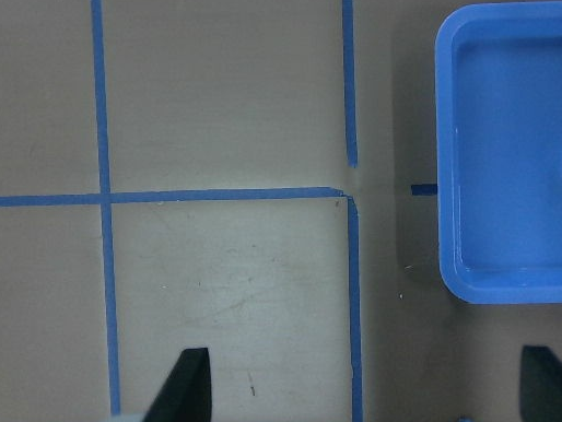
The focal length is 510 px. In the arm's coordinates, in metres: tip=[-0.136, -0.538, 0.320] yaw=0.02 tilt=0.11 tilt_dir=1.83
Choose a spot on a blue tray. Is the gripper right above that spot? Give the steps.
Blue tray: pixel (540, 78)
Spot straight below the gripper: (353, 227)
Gap right in the picture: about 0.177 m
Gap up in the picture: about 0.137 m
Picture right, in the arm's axes = (cos(yaw), sin(yaw)) = (cos(0.02), sin(0.02)) = (1.000, 0.020)
Picture up, in the arm's axes = (-sin(yaw), cos(yaw)) = (-0.020, 1.000)
Move = gap right * picture right + gap up * picture up = 0.177 * (1.000, 0.020) + 0.137 * (-0.020, 1.000) = (0.174, 0.141) m
Goal = tip + move = (-0.136, -0.538) + (0.174, 0.141) = (0.038, -0.397) m
Length of the move = sqrt(0.174^2 + 0.141^2) = 0.224 m
Lined up (within 0.02 m)? 0.224 >= 0.02, so no
